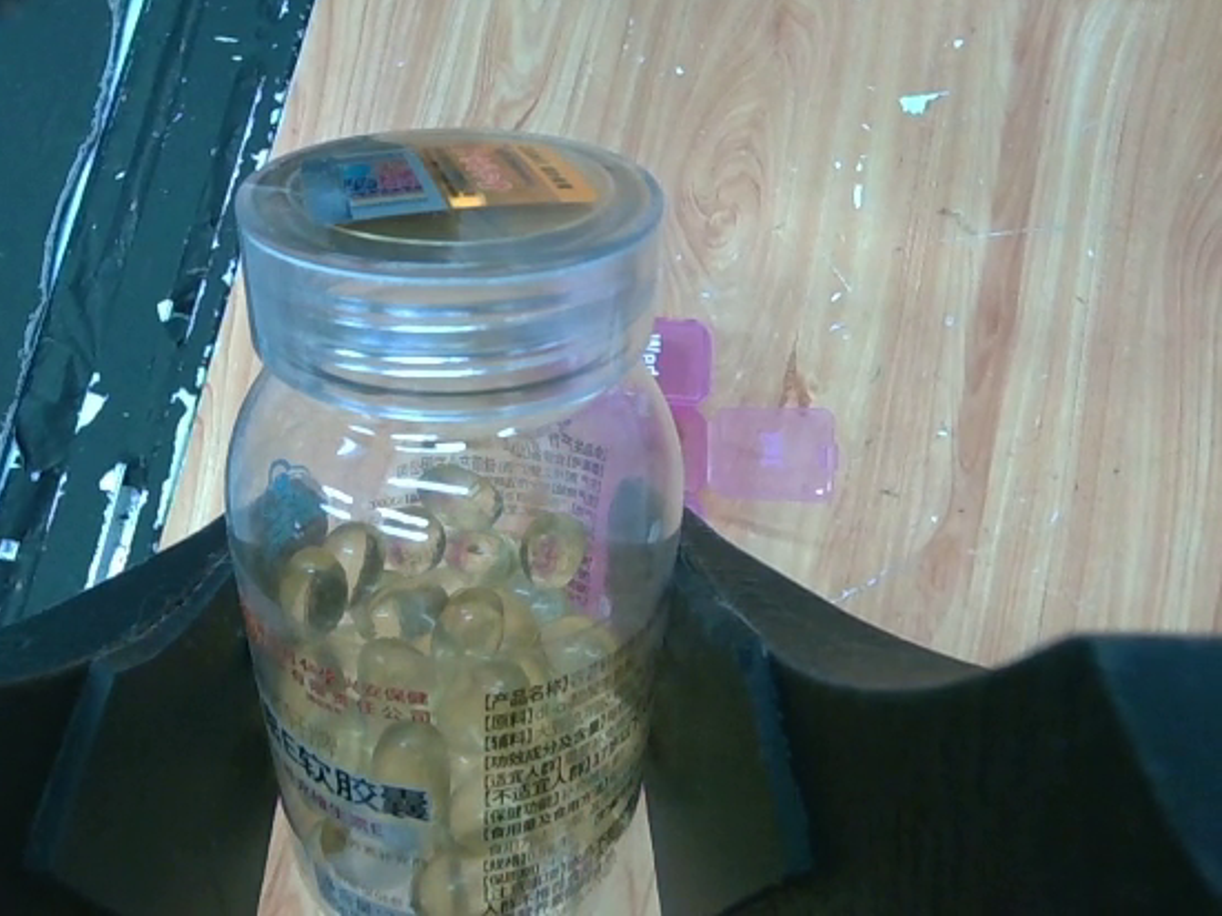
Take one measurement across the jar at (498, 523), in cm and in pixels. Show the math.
True size ≈ 4.8 cm
Endpoints: (229, 523), (679, 523)
Apparent size = 679 - 229 = 450 px
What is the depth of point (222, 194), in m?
0.315
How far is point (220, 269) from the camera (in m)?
0.311
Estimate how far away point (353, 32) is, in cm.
32.1
